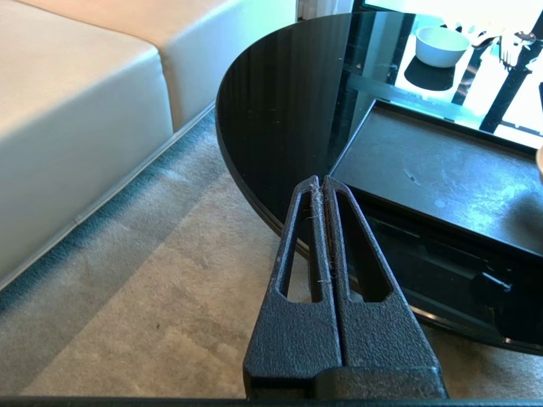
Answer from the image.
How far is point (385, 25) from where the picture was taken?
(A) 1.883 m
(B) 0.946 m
B
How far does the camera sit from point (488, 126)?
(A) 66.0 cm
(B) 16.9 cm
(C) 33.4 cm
A
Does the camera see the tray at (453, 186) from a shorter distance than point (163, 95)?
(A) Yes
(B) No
A
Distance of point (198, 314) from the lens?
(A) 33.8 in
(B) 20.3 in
A
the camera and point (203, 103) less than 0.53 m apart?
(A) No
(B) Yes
A
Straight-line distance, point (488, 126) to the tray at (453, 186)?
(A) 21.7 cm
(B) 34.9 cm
A
